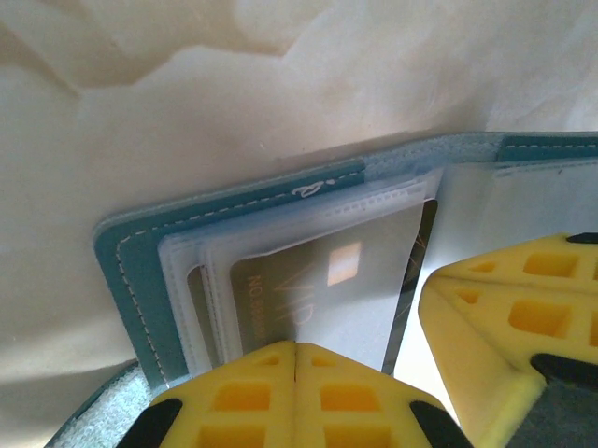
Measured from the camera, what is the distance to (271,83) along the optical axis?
68 mm

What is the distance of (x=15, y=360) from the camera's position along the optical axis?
73mm

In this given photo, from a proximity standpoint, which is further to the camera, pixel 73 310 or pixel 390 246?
pixel 390 246

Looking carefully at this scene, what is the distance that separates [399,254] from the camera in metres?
0.097

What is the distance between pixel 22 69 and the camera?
0.050 m

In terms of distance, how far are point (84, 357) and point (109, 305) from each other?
0.049 ft

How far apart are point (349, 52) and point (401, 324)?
81mm

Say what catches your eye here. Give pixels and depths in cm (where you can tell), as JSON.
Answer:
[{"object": "card holder", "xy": [131, 271], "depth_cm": 7.1}, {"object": "clear sleeves", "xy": [187, 280]}, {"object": "credit card", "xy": [318, 280], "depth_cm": 8.7}]

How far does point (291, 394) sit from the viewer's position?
0.067 m

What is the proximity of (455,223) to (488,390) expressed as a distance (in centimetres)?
4.3

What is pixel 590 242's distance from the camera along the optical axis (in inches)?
3.49

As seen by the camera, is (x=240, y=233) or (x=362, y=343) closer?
(x=240, y=233)

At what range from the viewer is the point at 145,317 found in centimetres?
7.8

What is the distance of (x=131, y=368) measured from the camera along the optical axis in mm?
87

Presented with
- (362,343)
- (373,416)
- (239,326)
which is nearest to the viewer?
(373,416)

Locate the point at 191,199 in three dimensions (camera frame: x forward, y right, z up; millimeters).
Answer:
(72, -20, 5)

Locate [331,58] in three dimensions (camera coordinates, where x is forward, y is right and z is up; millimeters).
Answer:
(70, 7, 33)
